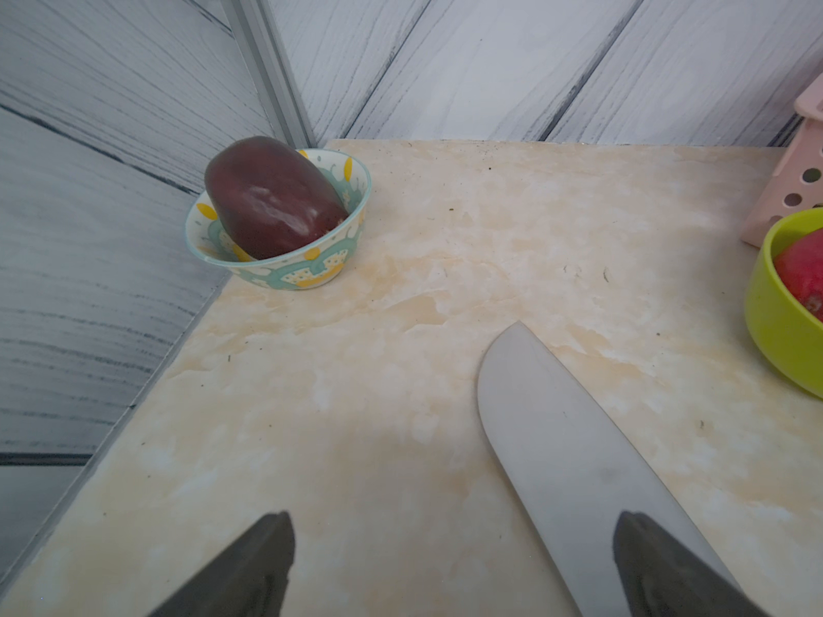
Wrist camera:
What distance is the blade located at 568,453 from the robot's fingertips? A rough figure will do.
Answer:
4in
